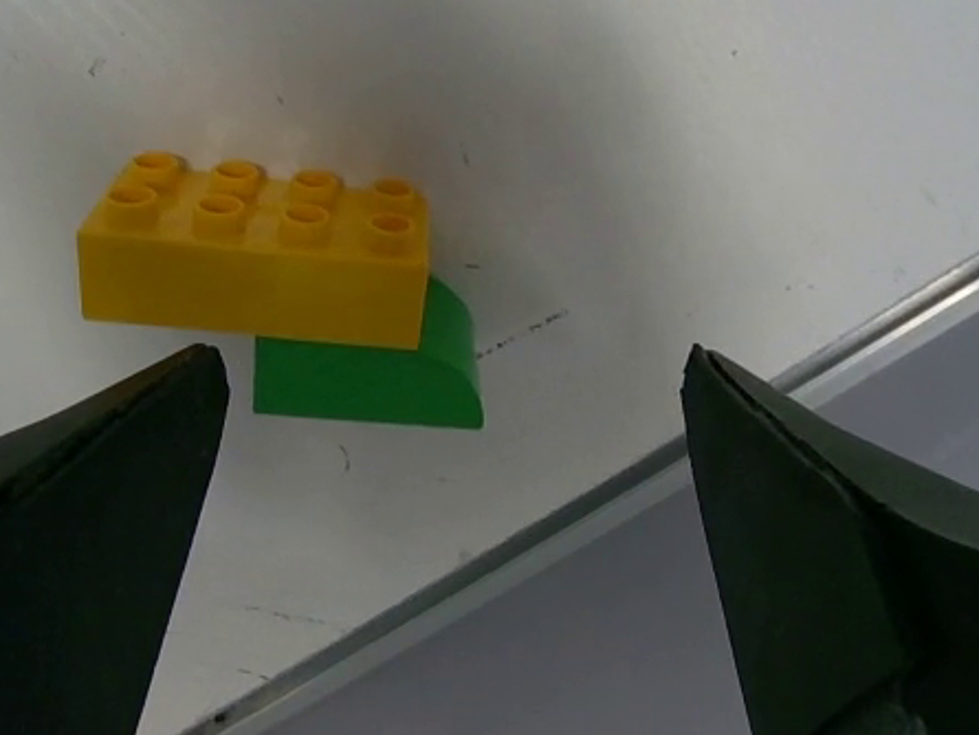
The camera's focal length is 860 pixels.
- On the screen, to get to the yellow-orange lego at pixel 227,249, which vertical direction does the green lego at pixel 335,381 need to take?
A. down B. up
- B
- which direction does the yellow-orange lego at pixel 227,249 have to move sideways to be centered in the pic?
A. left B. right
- B
